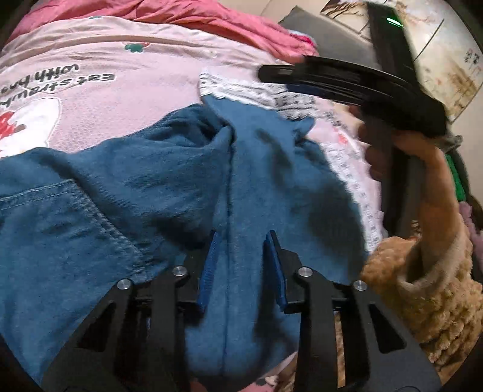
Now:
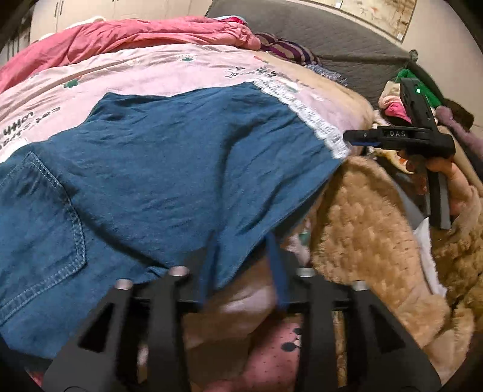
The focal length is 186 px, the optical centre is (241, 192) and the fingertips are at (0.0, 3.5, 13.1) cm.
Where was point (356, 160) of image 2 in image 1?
[388, 240]
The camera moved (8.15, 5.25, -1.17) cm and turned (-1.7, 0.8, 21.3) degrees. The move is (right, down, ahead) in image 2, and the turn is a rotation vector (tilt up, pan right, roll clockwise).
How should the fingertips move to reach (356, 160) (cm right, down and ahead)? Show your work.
In image 1: (388, 240)
Lens distortion: too large to triangulate
Depth ~ 26.4 cm
Right of the camera ~ 19.1 cm
Down from the camera ~ -5.2 cm
From the fingertips = (right, down, depth) - fingertips = (19.1, -5.2, 26.4) - (0.0, 3.5, 13.1) = (19.1, -8.7, 13.3) cm
Between the fingers? no
